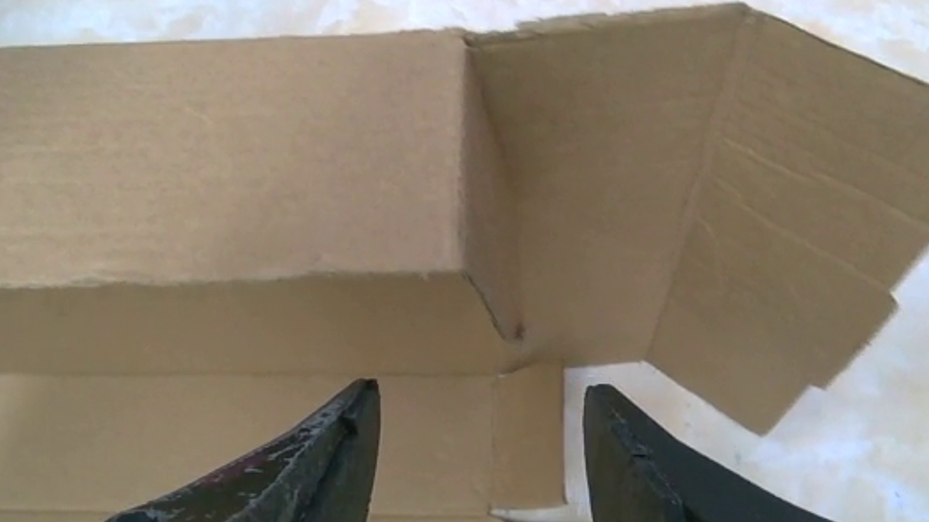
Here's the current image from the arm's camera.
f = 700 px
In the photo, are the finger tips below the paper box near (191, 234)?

yes

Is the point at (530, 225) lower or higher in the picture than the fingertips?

higher

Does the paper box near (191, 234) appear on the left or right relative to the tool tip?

left

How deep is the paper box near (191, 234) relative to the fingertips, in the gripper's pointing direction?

0.6 inches

